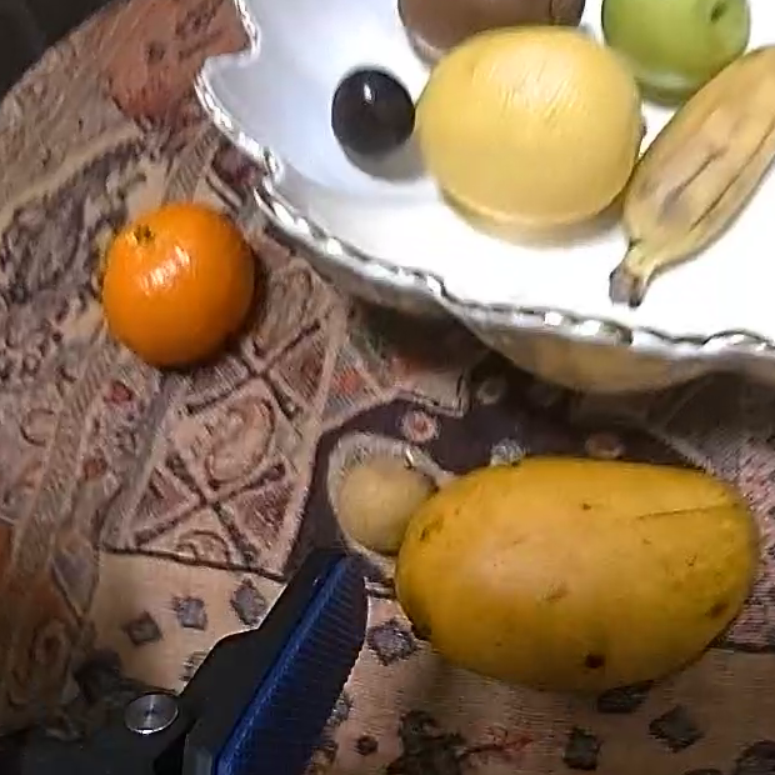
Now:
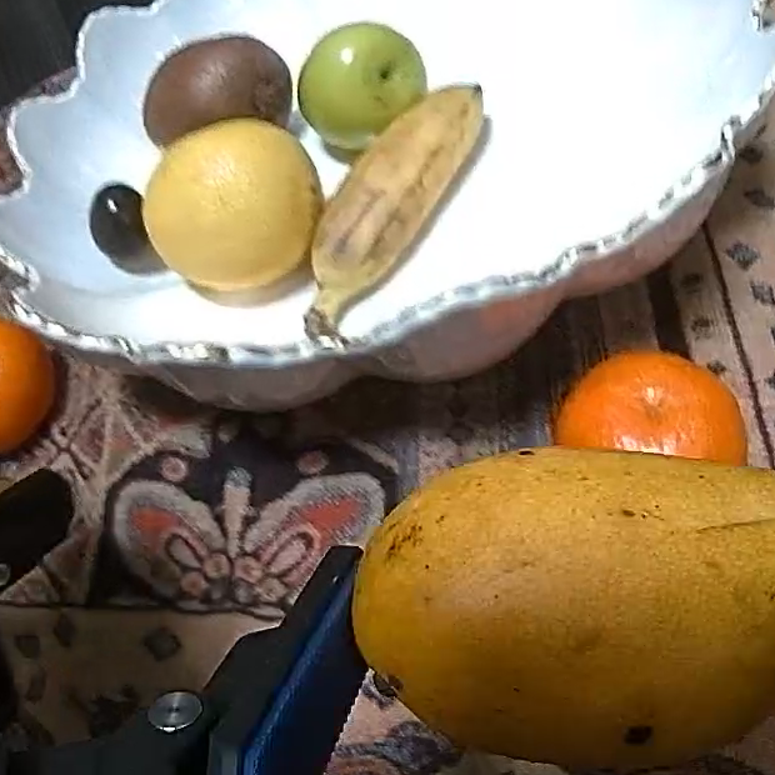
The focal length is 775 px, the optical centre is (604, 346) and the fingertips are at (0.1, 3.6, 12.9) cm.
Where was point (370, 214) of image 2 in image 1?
[708, 172]
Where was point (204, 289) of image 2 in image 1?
[472, 214]
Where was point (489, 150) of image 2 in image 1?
out of view
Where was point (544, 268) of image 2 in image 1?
out of view
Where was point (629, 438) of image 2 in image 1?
out of view
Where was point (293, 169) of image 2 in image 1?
[626, 100]
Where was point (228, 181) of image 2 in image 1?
[559, 99]
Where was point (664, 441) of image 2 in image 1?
out of view
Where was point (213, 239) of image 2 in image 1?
[527, 161]
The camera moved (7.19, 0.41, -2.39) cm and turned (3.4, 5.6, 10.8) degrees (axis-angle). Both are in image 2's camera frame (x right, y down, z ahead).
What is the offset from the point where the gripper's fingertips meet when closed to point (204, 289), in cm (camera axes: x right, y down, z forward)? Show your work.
Same point in image 1: (472, 214)
Lens distortion: too large to triangulate
Estimated depth ≈ 23.1 cm
Right of the camera ≈ -13.2 cm
Down from the camera ≈ -1.9 cm
Offset = (right, down, depth) - fingertips = (-13.2, -1.9, 23.1) - (0.1, 3.6, 12.9) = (-13.3, -5.5, 10.2) cm
If I closed now, would that point be between the fingertips? no
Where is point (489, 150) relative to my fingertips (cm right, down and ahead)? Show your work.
Same point in image 1: out of view, so can't triangulate
Estimated depth ≈ 27.7 cm
Right of the camera ≈ -4.2 cm
Down from the camera ≈ -7.2 cm
Offset = (right, down, depth) - fingertips = (-4.2, -7.2, 27.7) - (0.1, 3.6, 12.9) = (-4.3, -10.8, 14.8) cm
If I closed now, would that point be between the fingertips? no
